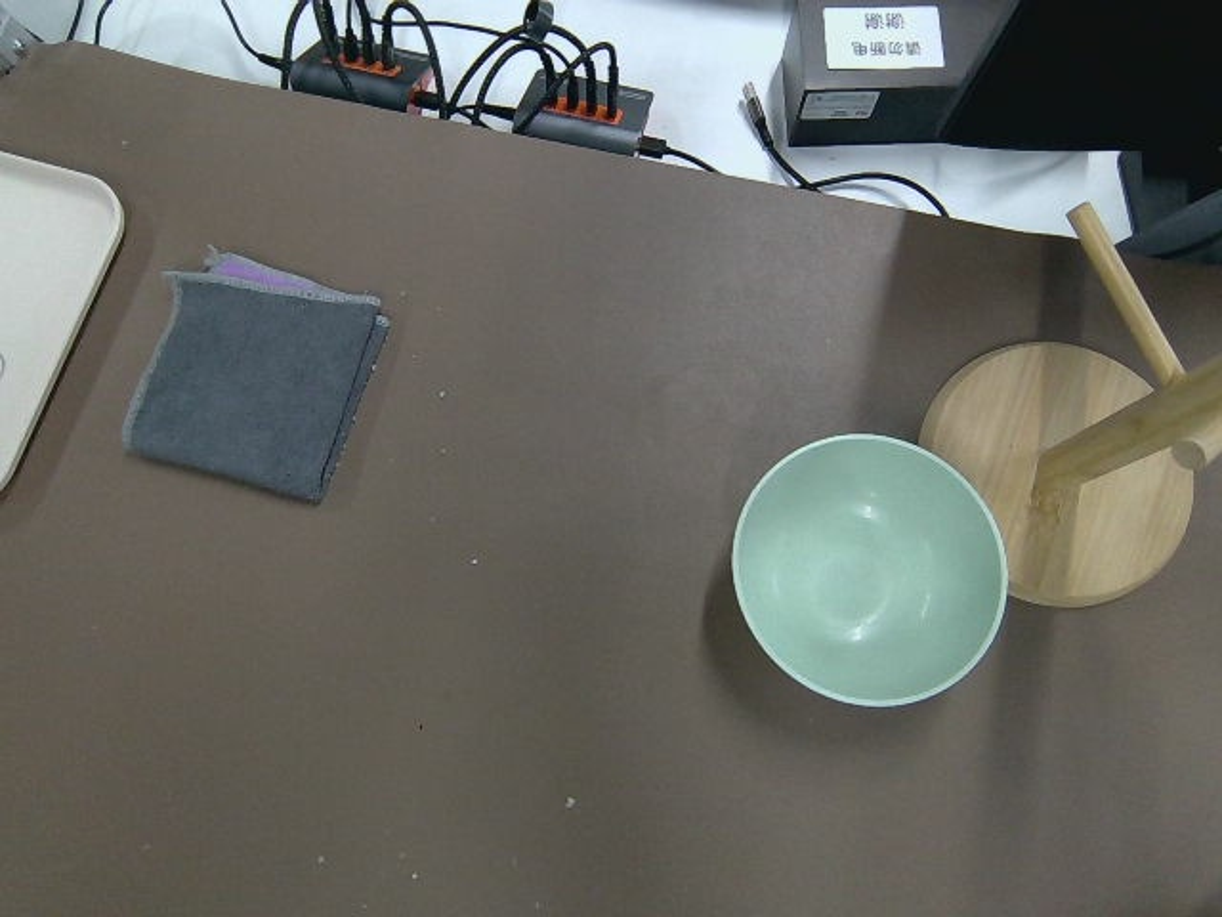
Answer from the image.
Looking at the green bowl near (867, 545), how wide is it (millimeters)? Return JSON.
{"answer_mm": 133}
